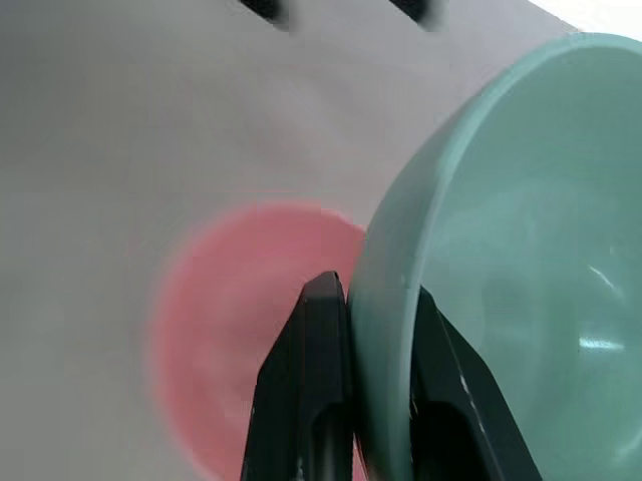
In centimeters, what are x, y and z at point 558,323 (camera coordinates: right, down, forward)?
(8.8, 3.0, 14.2)

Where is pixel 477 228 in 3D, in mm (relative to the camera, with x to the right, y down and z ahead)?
(50, -3, 122)

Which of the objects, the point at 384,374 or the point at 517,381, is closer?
the point at 384,374

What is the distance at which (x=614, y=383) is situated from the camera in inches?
5.52

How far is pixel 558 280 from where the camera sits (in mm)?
141

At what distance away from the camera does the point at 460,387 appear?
0.060 metres

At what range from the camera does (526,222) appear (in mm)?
129

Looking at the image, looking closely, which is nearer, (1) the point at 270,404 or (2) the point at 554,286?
(1) the point at 270,404

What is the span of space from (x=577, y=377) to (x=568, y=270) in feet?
0.129

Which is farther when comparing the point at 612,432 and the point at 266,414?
the point at 612,432

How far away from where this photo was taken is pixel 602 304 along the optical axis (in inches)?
5.63

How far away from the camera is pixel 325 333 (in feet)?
0.220

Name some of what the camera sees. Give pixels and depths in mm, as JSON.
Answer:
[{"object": "green bowl", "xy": [522, 261], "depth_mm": 134}]

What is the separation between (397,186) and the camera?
0.075 m

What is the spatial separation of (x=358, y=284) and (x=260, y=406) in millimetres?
28

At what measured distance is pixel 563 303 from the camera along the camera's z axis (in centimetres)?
14.2

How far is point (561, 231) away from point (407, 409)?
0.351 ft

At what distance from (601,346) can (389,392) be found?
12.5 centimetres
